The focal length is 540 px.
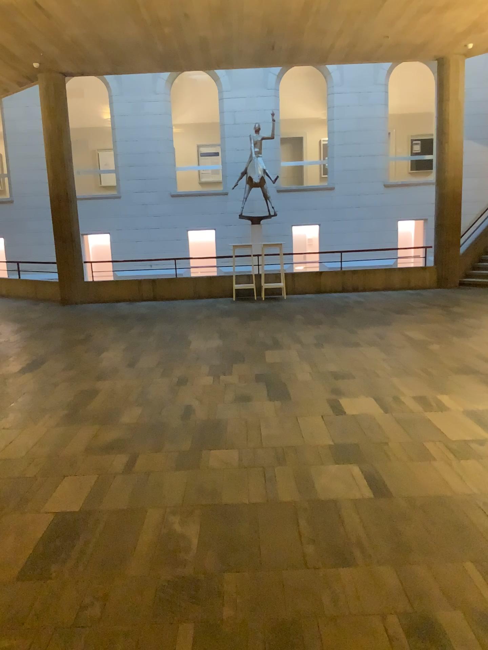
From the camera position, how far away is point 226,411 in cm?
456

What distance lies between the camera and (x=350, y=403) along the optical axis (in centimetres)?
458

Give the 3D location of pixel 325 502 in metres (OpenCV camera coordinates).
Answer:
(0.46, 1.03, 3.00)

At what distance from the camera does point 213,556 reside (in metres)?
2.56

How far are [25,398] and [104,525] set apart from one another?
2469 millimetres

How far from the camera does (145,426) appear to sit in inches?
167

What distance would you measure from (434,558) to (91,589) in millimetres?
1547

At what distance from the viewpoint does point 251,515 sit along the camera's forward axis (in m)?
2.90

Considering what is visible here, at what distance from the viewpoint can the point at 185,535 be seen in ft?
8.97

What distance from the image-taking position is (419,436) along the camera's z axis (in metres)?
3.84

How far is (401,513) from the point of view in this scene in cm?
287

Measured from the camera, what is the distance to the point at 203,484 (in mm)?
3266

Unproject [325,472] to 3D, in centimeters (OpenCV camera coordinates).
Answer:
(51, 96, 337)

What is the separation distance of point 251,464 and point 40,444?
5.22ft

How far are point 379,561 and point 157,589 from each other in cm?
100

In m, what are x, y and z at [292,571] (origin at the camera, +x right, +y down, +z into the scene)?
(0.22, 1.14, 2.43)
